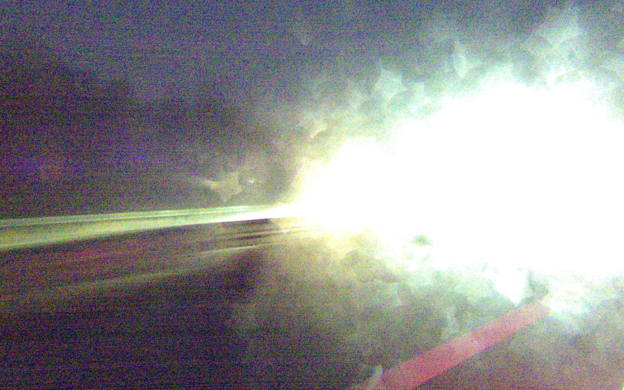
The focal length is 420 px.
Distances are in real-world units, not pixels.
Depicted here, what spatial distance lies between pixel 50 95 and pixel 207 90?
12113 millimetres

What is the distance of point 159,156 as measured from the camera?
29.0 metres

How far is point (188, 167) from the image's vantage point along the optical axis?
3621 cm

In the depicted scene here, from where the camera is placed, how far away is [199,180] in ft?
115

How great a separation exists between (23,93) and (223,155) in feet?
54.8

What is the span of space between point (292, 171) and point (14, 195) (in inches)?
941

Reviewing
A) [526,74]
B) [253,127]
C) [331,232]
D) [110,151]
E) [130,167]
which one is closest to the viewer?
[526,74]

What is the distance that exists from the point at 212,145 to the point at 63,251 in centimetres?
2888

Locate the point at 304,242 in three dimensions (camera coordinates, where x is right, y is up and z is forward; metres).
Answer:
(-0.19, -1.08, 10.05)

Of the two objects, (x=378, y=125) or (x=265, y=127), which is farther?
(x=378, y=125)

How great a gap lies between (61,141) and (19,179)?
2.94 m

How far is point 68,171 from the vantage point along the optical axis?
26.7m

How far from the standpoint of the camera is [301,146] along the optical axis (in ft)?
154

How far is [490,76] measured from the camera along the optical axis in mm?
2589

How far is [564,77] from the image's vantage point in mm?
2579

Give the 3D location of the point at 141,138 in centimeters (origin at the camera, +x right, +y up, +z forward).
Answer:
(-1216, 390, 2947)

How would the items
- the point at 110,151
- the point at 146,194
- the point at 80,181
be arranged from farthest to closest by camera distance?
the point at 146,194 → the point at 110,151 → the point at 80,181

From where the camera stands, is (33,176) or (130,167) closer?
(33,176)

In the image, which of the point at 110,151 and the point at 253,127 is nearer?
the point at 110,151

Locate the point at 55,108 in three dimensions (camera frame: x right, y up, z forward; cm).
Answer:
(-1478, 478, 2357)

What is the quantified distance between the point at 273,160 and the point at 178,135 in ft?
33.4

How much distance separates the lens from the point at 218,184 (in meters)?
35.6

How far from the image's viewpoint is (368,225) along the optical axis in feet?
26.2
